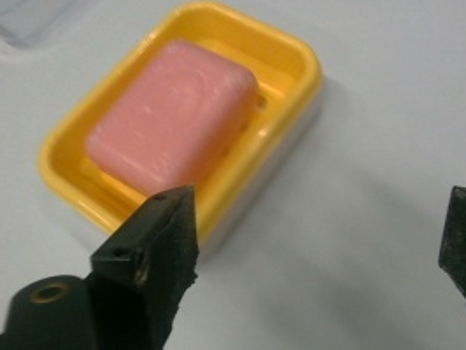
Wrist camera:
[request] Q: distance between the yellow soap dish at pixel (204, 23) and the pink soap bar at pixel (160, 139), in m? Number only.
[reply] 0.085
[request] In this image, is the pink soap bar narrower than 0.05 meters? Answer yes or no.
[reply] No
[request] Next: the yellow soap dish or the pink soap bar, which is closer to the camera?
[reply] pink soap bar
